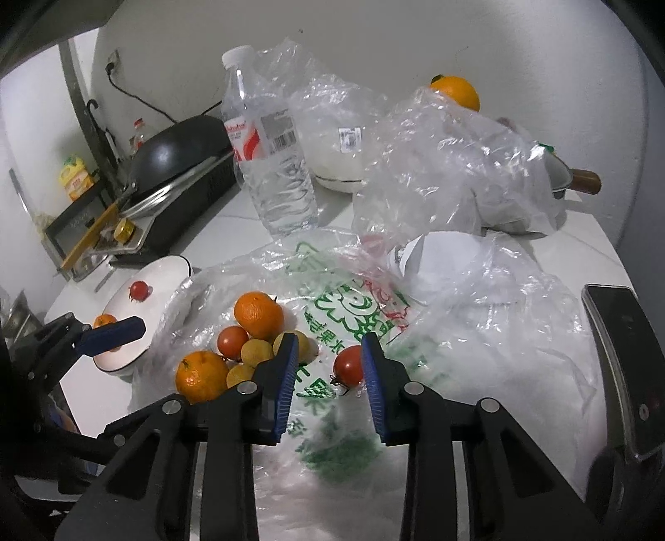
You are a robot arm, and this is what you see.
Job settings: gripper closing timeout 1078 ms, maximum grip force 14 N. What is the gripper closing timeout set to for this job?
1078 ms
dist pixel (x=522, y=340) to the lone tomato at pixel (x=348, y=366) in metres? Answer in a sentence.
My estimate is 0.117 meters.
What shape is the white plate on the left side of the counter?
Round, with a dark rim
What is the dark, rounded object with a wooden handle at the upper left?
A wok
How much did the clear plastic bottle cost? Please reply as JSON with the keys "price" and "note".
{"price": null, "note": "The photo doesn't show what the bottle cost, so I can't tell."}
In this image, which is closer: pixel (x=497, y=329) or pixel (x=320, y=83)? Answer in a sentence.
It looks like pixel (x=497, y=329) is nearer.
